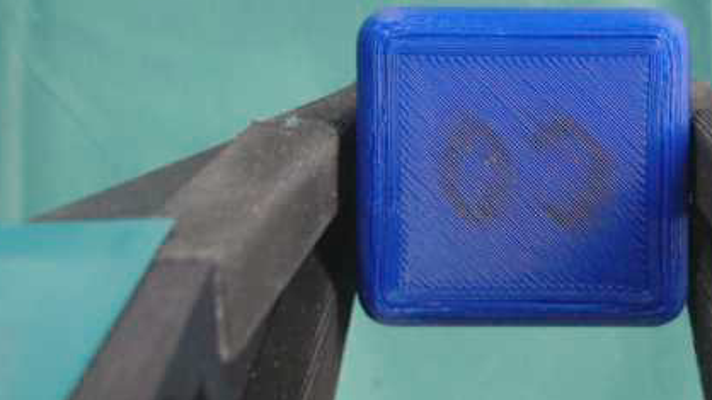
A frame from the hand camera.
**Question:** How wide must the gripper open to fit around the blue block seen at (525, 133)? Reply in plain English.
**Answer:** The blue block seen at (525, 133) has a width of 41 mm.

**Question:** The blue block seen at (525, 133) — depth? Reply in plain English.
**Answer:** The depth of the blue block seen at (525, 133) is 137 mm.

